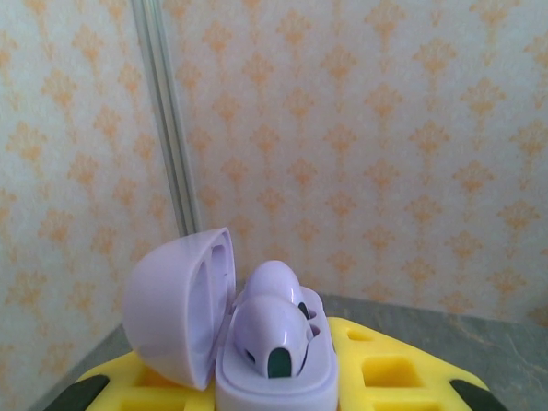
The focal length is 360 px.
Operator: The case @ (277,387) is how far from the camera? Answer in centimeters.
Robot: It's roughly 5.3cm from the lens.
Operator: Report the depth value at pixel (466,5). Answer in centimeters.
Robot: 49.4cm.
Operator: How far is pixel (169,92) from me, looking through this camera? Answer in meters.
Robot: Looks like 0.688m.
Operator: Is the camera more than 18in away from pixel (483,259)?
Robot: yes
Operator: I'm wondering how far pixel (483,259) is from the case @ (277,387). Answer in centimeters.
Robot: Close to 67.5cm.
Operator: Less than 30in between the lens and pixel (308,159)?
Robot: yes
